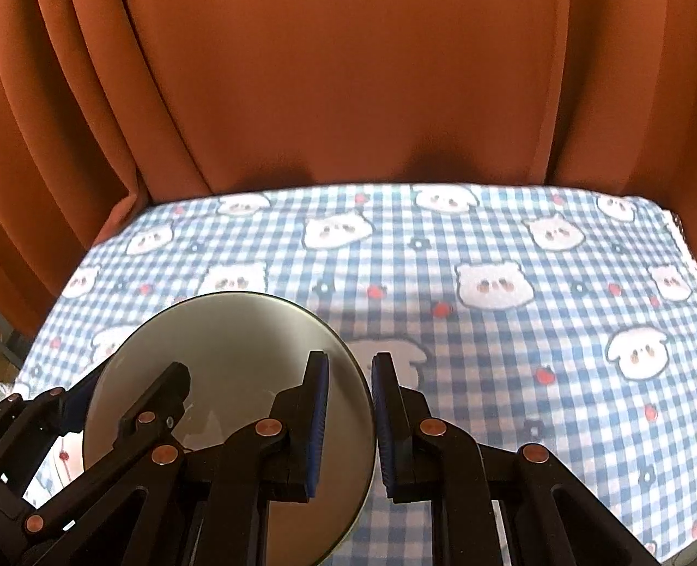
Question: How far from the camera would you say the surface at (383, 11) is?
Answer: 0.321 m

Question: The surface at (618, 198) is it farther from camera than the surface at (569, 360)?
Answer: yes

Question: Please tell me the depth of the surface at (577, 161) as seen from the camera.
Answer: 0.458 m

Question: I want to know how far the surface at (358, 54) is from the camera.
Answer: 0.374 m

